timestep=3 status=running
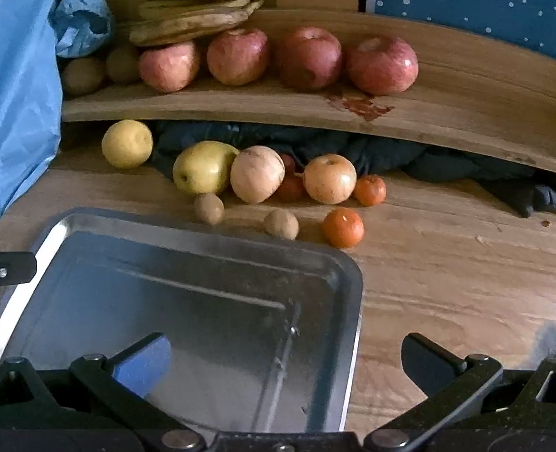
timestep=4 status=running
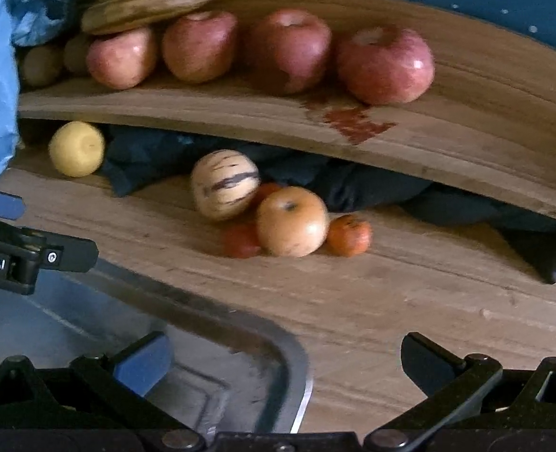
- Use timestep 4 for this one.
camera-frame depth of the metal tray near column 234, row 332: 8.3 inches
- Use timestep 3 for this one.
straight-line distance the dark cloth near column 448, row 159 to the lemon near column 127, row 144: 13.0 inches
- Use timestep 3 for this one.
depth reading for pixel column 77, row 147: 17.0 inches
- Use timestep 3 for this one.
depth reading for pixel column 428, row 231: 11.9 inches
